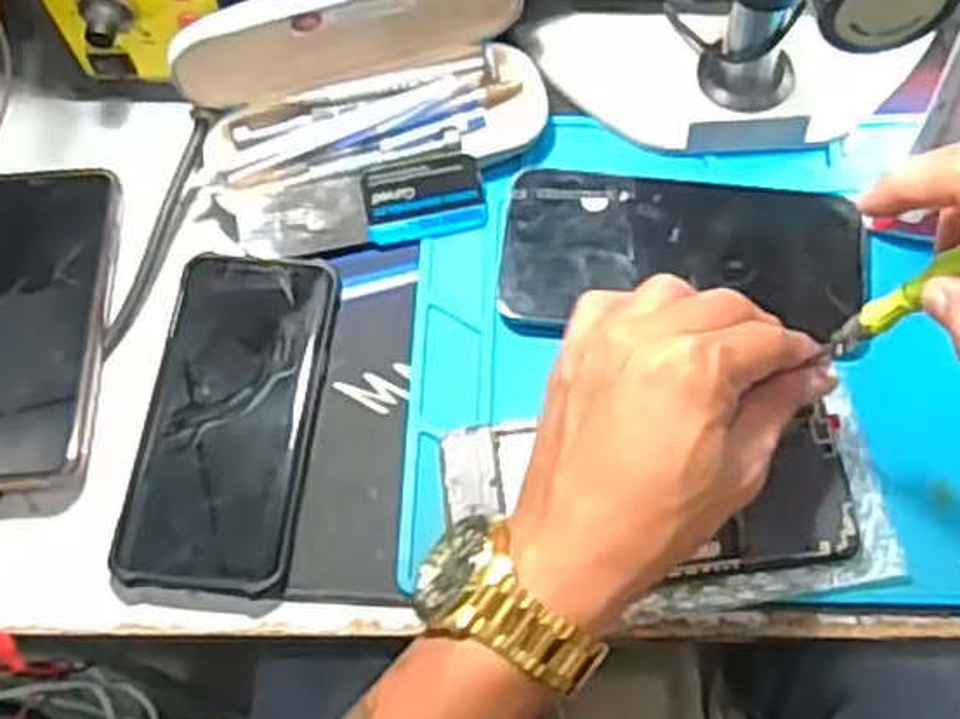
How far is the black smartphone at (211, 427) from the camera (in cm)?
47.5
